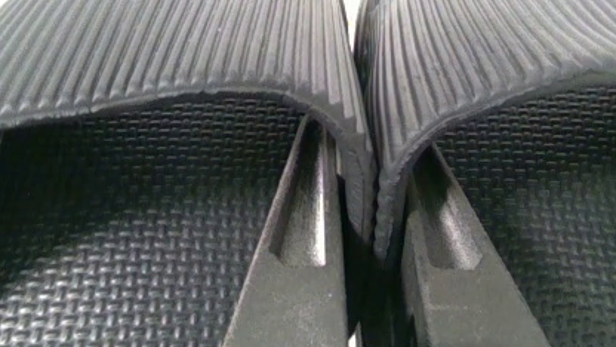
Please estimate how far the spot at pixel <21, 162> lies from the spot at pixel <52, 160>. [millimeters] 8
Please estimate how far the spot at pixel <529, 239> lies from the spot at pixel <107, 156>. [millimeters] 121
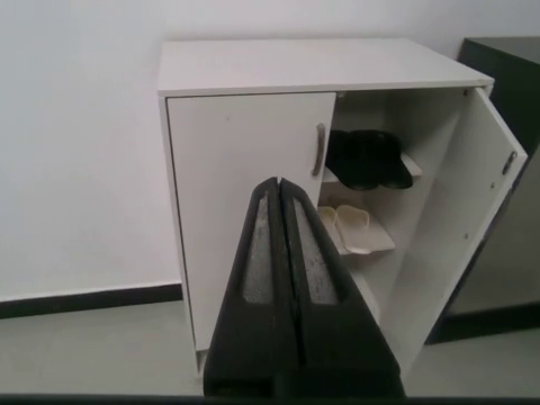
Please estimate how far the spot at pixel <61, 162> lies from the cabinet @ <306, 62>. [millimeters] 555
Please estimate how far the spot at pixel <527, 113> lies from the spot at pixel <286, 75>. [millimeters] 460
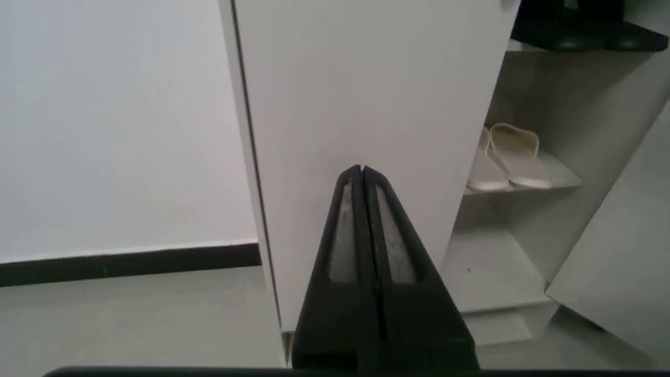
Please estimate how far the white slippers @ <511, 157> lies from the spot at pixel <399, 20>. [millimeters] 352
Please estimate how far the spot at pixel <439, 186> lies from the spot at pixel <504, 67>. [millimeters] 352
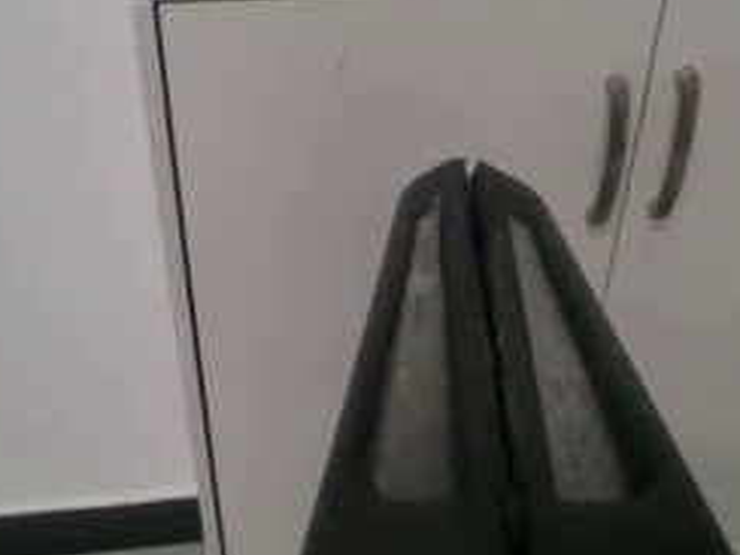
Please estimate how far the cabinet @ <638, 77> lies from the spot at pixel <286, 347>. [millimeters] 233
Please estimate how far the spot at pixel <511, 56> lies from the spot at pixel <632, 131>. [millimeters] 84
